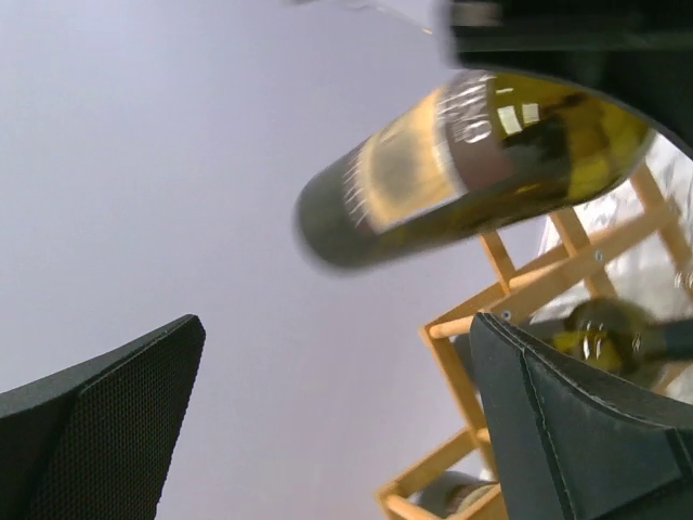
If the gripper moves left in the camera's view, relative to the wine bottle @ (511, 146) is it heading toward it or away from it?
away from it
Imagine wiping the image blank with a sideways stroke beginning at the right border. Does the wine rack @ (531, 284) vanish ahead of the centre point?
yes
